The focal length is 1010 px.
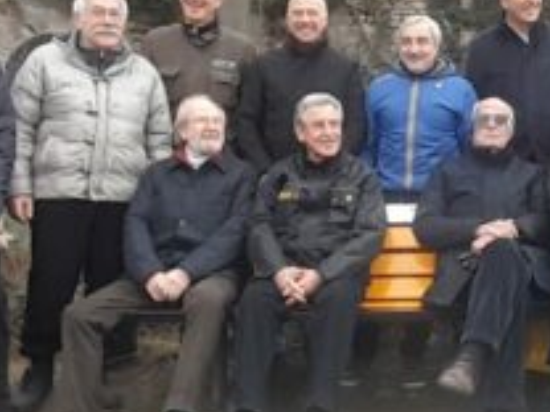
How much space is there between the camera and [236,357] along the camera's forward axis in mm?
3686

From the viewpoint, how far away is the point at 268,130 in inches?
178

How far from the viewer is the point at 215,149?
4037mm

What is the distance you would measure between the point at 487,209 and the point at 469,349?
1.96 ft

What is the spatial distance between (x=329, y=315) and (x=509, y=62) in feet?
5.12

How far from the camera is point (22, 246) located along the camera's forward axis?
5233mm

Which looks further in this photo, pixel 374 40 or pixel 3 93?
pixel 374 40

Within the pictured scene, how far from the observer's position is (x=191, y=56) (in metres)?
4.70

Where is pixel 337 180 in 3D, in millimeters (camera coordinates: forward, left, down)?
(3946, -254, -98)

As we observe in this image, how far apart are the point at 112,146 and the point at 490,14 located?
8135 mm

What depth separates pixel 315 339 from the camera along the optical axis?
3.68 m

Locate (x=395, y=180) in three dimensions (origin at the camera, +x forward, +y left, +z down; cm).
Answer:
(432, -53, -11)

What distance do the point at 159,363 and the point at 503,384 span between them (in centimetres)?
171

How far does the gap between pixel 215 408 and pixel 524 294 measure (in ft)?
4.21

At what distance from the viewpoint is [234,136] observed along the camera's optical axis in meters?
4.54

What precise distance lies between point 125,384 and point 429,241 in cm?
157

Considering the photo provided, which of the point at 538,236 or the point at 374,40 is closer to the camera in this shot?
the point at 538,236

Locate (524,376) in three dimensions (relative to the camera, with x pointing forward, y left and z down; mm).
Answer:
(3860, -984, 672)

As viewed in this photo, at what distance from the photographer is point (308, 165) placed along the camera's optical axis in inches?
159

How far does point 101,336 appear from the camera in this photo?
3871 mm
